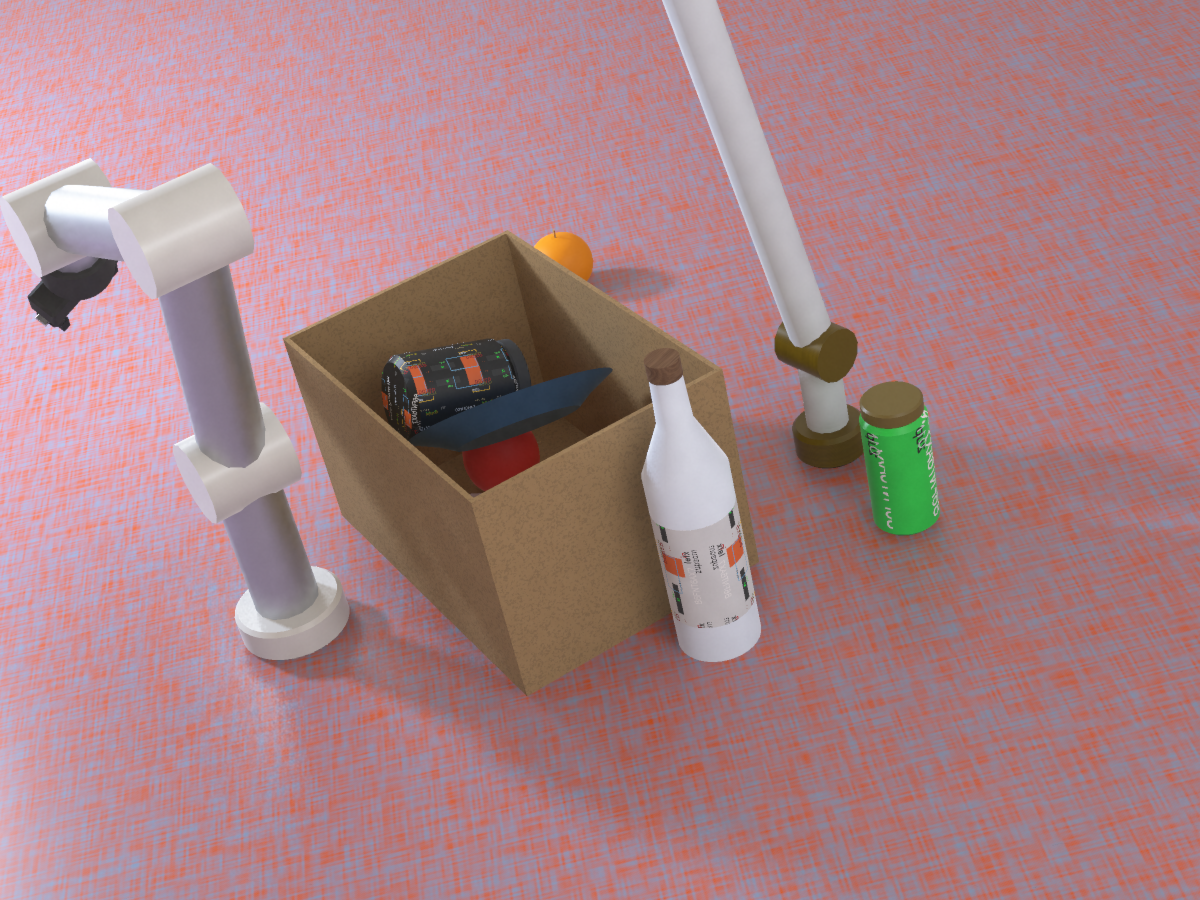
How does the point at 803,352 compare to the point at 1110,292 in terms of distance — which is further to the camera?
the point at 1110,292

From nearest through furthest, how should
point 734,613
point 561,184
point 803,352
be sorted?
point 734,613 < point 803,352 < point 561,184

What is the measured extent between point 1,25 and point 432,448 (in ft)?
5.766

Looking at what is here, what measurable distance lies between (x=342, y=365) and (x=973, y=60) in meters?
1.073

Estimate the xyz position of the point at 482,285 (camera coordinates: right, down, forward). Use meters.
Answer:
(-0.120, -0.168, 2.074)

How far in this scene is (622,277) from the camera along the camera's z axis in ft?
7.829

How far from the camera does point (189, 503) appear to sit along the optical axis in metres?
2.177

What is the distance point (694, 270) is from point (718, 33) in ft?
2.205

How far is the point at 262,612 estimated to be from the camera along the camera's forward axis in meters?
1.927

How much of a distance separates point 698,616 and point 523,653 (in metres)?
0.158

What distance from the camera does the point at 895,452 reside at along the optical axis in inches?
72.34

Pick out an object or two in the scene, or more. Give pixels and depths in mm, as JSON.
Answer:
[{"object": "jar", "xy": [449, 381], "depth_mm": 1924}]

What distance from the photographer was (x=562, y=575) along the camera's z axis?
1783 mm

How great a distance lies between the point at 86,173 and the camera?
6.049 feet

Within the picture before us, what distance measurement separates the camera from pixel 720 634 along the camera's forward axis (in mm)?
1790

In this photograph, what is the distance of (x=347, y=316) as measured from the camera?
6.570 ft

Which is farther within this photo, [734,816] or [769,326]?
[769,326]

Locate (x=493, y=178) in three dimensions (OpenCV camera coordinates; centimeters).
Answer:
(-13.9, -35.5, 265.7)
